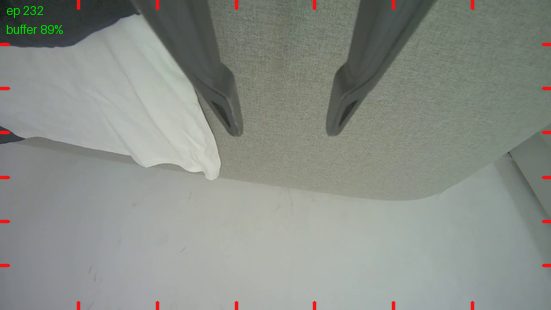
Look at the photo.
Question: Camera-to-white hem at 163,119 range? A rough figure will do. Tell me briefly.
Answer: About 0.27 m.

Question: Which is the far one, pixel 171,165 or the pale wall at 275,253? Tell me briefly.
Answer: The pale wall at 275,253, by depth.

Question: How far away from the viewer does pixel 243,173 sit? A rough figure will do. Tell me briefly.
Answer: Pixel 243,173 sits about 0.39 m away.

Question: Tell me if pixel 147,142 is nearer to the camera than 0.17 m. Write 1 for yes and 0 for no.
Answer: 0

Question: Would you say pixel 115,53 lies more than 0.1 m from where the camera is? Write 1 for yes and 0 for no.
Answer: 1

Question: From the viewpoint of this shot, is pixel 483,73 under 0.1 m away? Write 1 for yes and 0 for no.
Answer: 0

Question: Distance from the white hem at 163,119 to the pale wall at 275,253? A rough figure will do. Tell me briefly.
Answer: Straight line: 0.38 m.

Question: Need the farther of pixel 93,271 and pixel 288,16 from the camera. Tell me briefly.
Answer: Looks like pixel 93,271.

